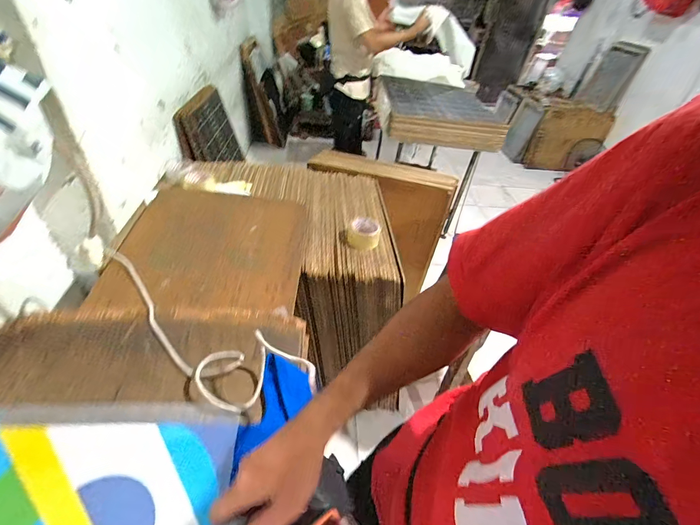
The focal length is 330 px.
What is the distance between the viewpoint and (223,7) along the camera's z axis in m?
2.250

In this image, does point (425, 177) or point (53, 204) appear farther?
point (425, 177)

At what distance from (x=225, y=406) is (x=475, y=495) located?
17.78 inches

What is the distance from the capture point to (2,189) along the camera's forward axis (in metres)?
0.448

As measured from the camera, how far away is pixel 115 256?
2.589 feet

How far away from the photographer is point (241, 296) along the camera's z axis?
769mm

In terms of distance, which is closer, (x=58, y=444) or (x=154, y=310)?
(x=58, y=444)

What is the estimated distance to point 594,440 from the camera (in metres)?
0.185

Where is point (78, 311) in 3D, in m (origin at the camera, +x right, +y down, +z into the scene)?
(-0.584, 0.105, 0.713)

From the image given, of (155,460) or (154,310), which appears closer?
(155,460)

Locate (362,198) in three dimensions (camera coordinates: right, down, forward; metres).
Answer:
(0.042, -0.226, 1.169)

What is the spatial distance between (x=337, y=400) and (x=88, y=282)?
1.082 m

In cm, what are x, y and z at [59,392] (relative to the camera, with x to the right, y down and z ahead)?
(-49.8, 22.3, 56.9)

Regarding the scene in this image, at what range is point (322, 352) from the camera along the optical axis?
1039mm

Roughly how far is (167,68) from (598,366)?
1.954m

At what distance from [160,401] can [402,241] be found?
43.62 inches

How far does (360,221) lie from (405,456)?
66.0 cm

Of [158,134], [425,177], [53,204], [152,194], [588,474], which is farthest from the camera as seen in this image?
[158,134]

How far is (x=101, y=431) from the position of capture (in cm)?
52.5

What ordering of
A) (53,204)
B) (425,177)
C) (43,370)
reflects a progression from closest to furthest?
(43,370), (53,204), (425,177)

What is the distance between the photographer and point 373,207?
1159 millimetres

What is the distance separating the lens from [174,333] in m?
0.687

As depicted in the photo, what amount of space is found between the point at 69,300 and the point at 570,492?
129.8 centimetres
